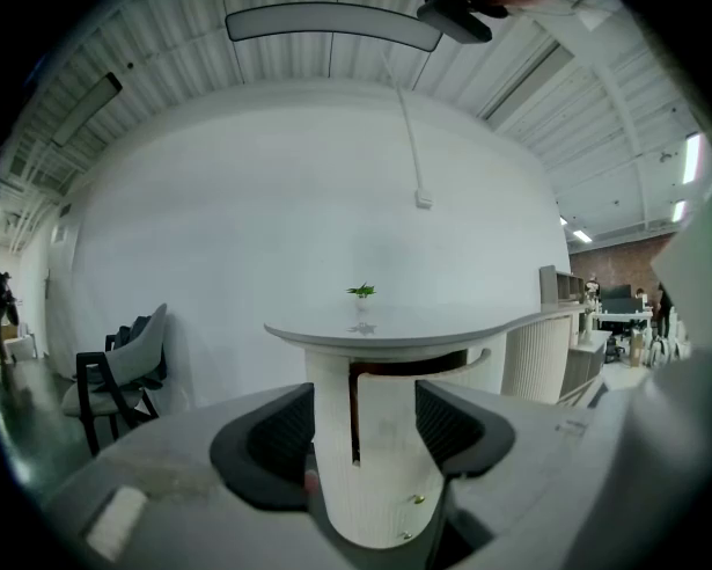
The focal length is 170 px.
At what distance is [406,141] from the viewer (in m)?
0.903

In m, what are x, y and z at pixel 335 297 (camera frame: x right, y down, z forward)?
(-0.090, 0.053, 0.747)

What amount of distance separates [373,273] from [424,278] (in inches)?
10.20

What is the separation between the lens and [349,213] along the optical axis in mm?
795

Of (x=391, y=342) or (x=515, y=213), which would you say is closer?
(x=391, y=342)

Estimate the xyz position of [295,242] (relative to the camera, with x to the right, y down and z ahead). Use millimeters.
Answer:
(-267, -189, 747)

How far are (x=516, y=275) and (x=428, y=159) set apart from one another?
96.1cm

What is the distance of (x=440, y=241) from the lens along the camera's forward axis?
85.6 cm

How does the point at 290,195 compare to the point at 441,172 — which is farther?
the point at 441,172

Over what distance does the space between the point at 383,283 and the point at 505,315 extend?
0.843 m

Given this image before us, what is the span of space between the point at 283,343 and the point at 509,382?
1.017m

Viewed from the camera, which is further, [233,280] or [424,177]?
[424,177]

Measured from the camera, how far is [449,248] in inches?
33.91

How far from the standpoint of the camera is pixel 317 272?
0.747 metres

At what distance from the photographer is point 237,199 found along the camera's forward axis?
725mm

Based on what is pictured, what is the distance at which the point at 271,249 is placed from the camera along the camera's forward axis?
728mm

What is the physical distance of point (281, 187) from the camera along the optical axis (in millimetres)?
762

